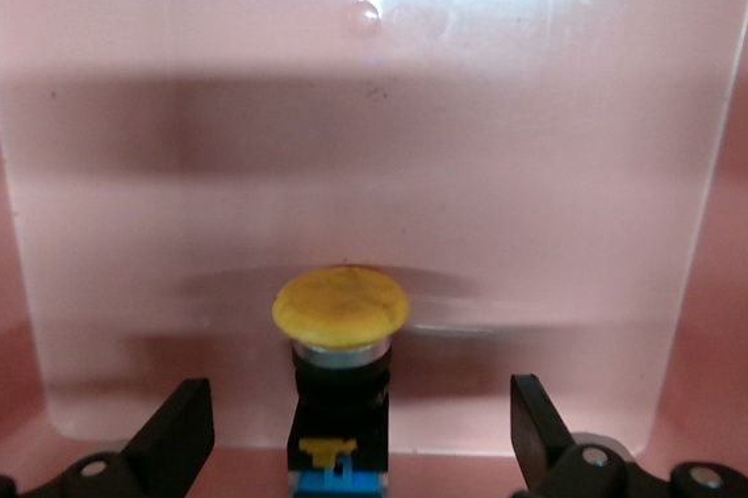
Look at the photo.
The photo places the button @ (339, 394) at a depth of 140 mm.
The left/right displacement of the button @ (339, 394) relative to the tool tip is 5 mm to the left.
